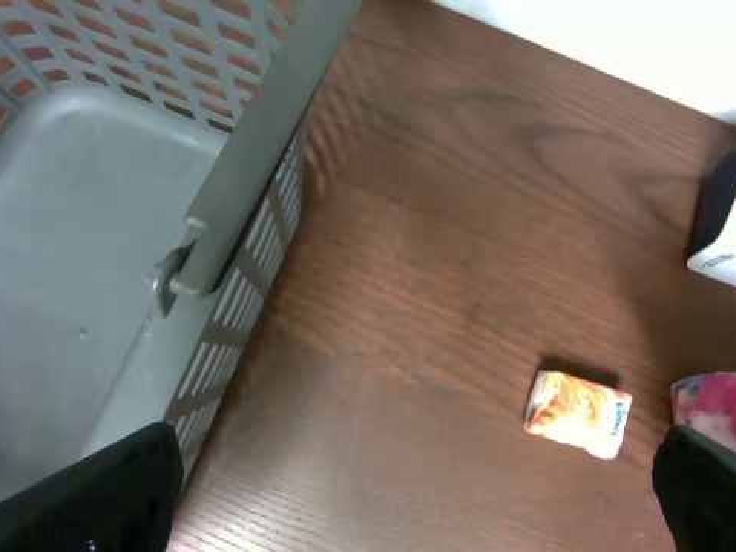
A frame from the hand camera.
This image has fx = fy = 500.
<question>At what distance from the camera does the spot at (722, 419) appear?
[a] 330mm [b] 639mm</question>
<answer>[a]</answer>
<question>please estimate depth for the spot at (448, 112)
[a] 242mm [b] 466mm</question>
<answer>[b]</answer>
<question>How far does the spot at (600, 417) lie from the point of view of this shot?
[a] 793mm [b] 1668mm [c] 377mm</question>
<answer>[c]</answer>
